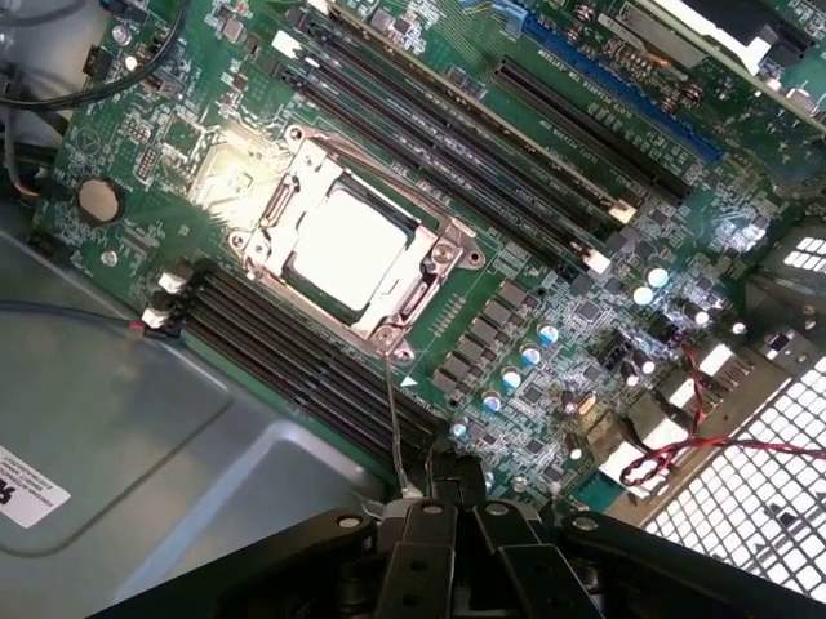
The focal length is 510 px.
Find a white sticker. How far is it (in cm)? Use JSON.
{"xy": [30, 497], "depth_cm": 15.4}
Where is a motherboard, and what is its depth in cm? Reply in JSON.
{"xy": [500, 200], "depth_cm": 21.2}
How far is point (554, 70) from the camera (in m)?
0.197
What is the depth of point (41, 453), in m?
0.168
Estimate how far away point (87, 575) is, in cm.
14.6
